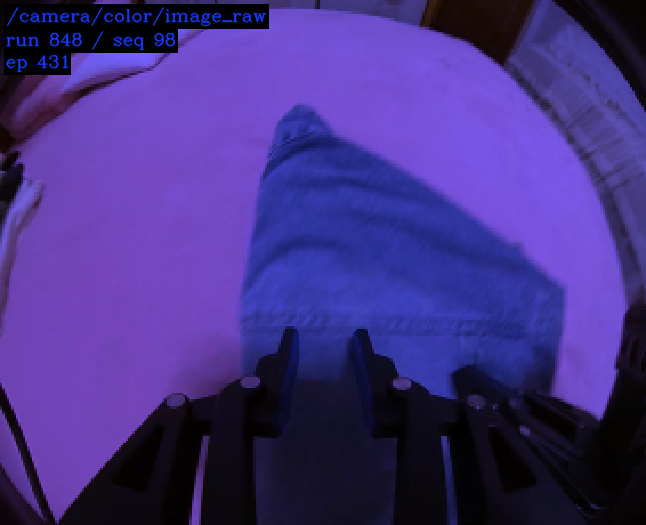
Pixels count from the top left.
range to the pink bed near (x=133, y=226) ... 179 mm
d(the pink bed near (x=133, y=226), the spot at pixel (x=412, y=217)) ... 236 mm
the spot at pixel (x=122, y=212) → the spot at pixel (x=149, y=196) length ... 35 mm
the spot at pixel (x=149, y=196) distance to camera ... 193 mm
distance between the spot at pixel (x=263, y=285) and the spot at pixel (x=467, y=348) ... 148 mm
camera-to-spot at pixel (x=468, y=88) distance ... 346 mm
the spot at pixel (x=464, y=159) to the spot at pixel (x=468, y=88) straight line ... 312 mm
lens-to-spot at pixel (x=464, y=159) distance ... 240 mm
